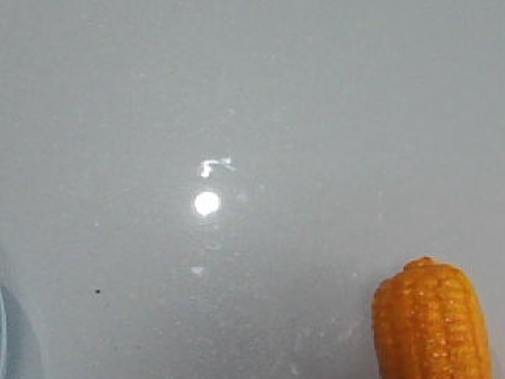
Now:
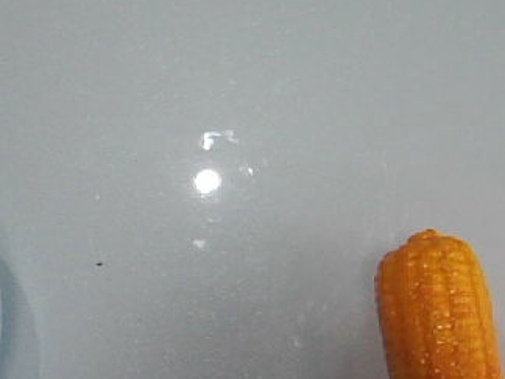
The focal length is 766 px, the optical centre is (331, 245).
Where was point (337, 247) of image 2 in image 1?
[334, 274]
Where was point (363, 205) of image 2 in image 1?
[360, 233]
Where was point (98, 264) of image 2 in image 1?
[97, 291]
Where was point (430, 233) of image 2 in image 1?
[426, 260]
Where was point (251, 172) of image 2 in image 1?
[249, 199]
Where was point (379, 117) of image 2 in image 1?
[376, 146]
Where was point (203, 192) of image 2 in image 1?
[202, 220]
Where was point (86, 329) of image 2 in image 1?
[84, 357]
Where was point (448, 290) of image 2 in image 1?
[443, 318]
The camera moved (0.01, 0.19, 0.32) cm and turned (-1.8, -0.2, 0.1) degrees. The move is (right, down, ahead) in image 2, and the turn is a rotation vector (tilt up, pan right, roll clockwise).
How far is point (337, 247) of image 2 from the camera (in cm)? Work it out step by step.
In image 1: (334, 274)
Lens distortion: small
Corrected for the turn = (334, 274) rotated by (1.8, 0.2, -0.1) degrees = (337, 250)
Shift in y = 250 - 247 = 3 px, too small to triangulate
Depth by eye ~ 34.5 cm
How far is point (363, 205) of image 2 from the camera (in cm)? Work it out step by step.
In image 1: (360, 233)
Lens distortion: small
Corrected for the turn = (360, 233) rotated by (1.8, 0.2, -0.1) degrees = (363, 209)
Shift in y = 209 - 205 = 4 px, too small to triangulate
Depth by eye ~ 35.2 cm
